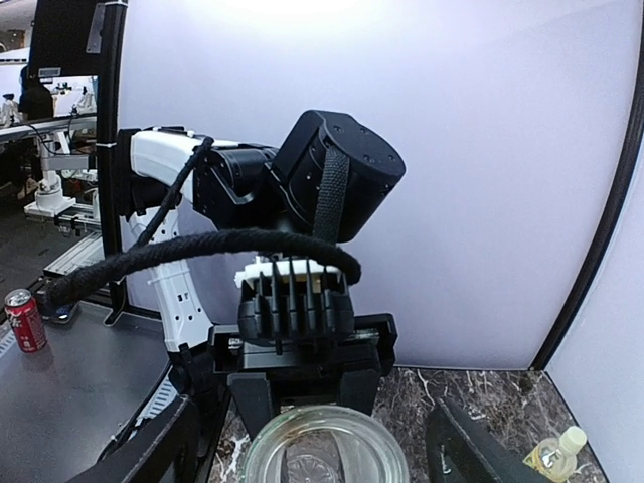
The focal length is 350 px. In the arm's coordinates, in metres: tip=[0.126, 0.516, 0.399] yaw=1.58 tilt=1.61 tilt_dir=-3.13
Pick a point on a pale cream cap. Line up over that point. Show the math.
Pale cream cap: at (574, 439)
Going straight down, the gripper lands: below the picture
Gap right in the picture ≈ 0.321 m
Gap up in the picture ≈ 0.090 m
Picture right, in the arm's axes = (cos(yaw), sin(yaw)) = (cos(1.58), sin(1.58)) = (-0.009, 1.000)
Picture up, in the arm's axes = (-sin(yaw), cos(yaw)) = (-1.000, -0.009)
Move = gap right · picture right + gap up · picture up = 0.321 · (-0.009, 1.000) + 0.090 · (-1.000, -0.009) = (-0.093, 0.320) m
New position = tip + move = (0.126, 0.516) + (-0.093, 0.320) = (0.033, 0.836) m
Length of the move = √((-0.093)² + 0.320²) = 0.333 m
Already lined up (within 0.02 m)? 0.333 ≥ 0.02, so no
